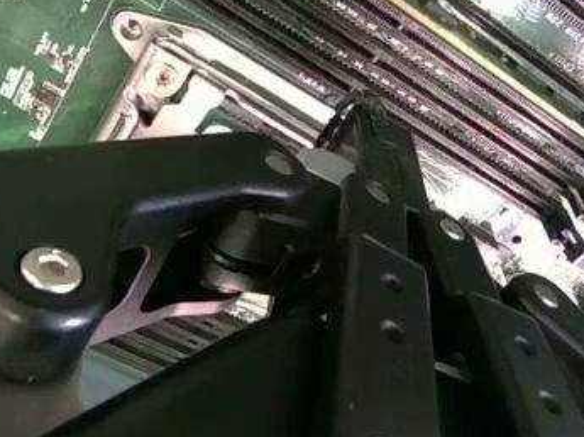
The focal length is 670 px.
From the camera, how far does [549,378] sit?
0.291ft

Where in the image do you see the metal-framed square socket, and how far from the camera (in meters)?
(181, 85), 0.171 meters

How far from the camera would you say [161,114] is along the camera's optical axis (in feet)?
0.566

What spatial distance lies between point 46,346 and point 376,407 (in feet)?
0.117

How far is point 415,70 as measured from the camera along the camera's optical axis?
169 millimetres

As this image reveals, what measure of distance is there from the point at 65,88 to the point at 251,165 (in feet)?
0.292

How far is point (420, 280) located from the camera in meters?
0.098

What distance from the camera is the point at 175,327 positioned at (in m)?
0.228

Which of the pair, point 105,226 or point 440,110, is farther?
point 440,110

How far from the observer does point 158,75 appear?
0.169 meters

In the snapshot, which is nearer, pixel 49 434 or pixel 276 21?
pixel 49 434

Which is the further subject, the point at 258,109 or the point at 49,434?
the point at 258,109

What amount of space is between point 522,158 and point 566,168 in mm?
15

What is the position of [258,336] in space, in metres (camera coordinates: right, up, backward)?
(-0.004, -0.015, -0.086)

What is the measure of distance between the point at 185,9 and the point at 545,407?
125 mm

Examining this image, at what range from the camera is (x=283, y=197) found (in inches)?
4.36

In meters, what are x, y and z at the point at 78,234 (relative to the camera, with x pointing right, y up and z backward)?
(-0.026, -0.002, -0.082)

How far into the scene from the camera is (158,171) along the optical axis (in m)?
0.099
